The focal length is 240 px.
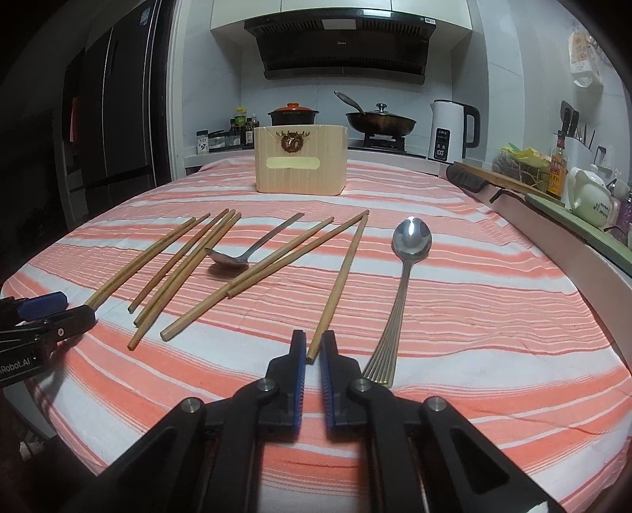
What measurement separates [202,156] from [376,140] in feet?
2.504

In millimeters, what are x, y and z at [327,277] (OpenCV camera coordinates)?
(12, 4, 189)

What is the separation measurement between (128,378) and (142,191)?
3.985 ft

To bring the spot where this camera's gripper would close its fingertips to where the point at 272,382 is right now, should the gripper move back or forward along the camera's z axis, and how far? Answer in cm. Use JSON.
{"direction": "back", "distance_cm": 5.3}

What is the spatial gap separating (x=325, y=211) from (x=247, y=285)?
19.4 cm

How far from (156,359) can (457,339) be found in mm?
179

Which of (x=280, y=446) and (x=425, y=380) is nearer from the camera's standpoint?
(x=280, y=446)

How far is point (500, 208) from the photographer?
1.100 feet

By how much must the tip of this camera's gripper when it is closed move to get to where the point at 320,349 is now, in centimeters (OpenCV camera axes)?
(0.3, 0.1, -1.3)

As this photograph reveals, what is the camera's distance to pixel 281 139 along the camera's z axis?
371 millimetres

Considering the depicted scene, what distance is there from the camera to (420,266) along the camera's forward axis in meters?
0.206

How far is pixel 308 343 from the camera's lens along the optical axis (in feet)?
0.428

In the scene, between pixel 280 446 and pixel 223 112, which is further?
pixel 223 112

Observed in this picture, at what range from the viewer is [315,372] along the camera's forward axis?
0.362 ft

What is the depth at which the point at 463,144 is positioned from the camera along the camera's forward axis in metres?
0.652

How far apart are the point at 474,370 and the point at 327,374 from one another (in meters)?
0.086

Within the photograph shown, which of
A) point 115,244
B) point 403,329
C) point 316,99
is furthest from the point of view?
point 316,99

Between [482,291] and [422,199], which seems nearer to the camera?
[482,291]

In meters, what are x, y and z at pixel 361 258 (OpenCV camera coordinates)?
(0.044, -0.013, 0.216)

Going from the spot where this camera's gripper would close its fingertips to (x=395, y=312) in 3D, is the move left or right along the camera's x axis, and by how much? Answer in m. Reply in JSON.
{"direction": "right", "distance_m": 0.054}

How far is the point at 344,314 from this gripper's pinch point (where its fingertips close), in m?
0.032

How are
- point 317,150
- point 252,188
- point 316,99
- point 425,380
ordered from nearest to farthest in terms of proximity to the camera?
point 425,380 → point 317,150 → point 252,188 → point 316,99

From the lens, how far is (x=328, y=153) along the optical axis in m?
0.371

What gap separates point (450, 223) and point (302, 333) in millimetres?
291

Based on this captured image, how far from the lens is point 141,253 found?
224mm

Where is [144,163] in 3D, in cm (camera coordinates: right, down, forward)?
(-80.1, -52.1, 87.0)

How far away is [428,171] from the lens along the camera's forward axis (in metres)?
0.732
